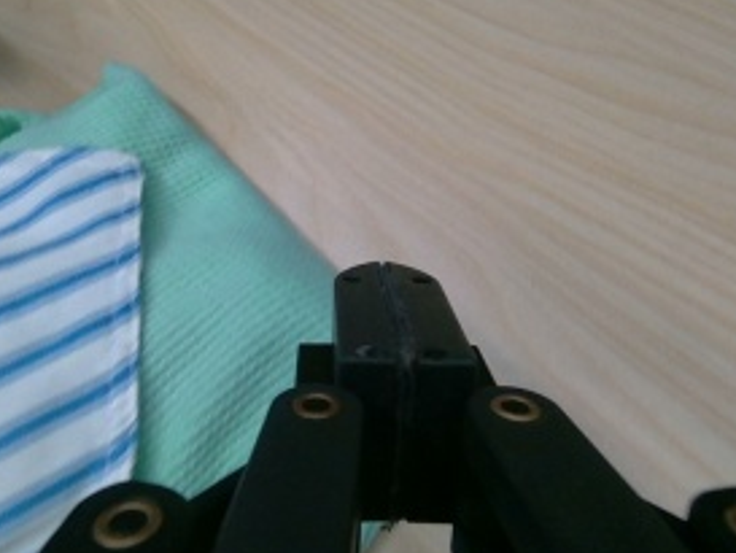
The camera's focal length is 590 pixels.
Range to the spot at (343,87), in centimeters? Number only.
20.9
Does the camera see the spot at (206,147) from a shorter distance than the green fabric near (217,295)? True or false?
False
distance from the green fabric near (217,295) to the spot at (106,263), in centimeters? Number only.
3.2
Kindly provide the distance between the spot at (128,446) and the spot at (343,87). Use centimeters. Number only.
14.0
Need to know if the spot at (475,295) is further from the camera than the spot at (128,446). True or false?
True
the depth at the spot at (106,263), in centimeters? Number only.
15.2
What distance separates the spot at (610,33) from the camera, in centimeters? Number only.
21.9
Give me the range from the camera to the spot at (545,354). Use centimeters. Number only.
16.1
